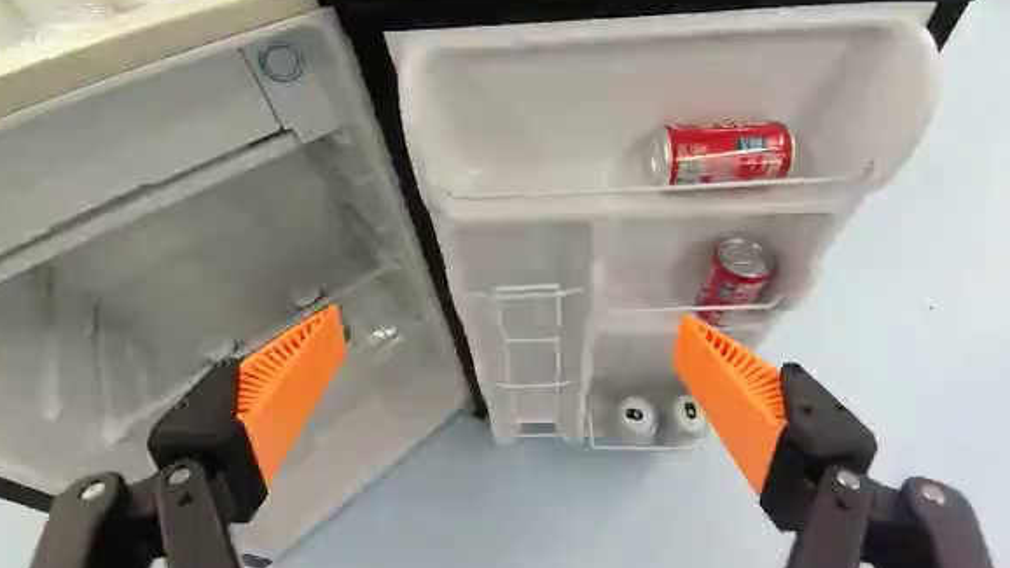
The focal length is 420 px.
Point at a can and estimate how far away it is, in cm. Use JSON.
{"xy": [731, 151], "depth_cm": 34.0}
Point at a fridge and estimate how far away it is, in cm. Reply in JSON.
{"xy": [200, 151], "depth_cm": 39.3}
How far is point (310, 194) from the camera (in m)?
0.756
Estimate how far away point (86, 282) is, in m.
0.580
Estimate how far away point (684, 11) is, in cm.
27.6
